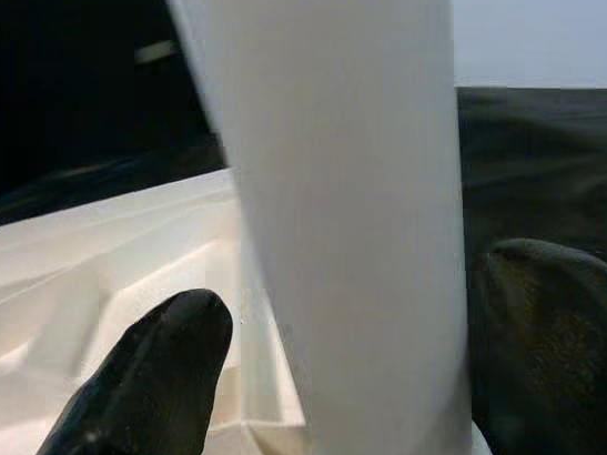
- Looking at this photo, what's the depth of point x=553, y=268, in m? Format: JSON
- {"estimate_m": 0.078}
- Point x=536, y=387 — depth, in m? Format: JSON
- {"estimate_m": 0.072}
- what depth is point x=543, y=391 at
Measure in m. Format: JSON
- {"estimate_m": 0.071}
- For this image, determine the depth of point x=405, y=435. Measure in m. Format: JSON
- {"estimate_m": 0.084}
- From where this photo was taken, how far away is point x=570, y=359, in m? Format: JSON
- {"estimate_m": 0.068}
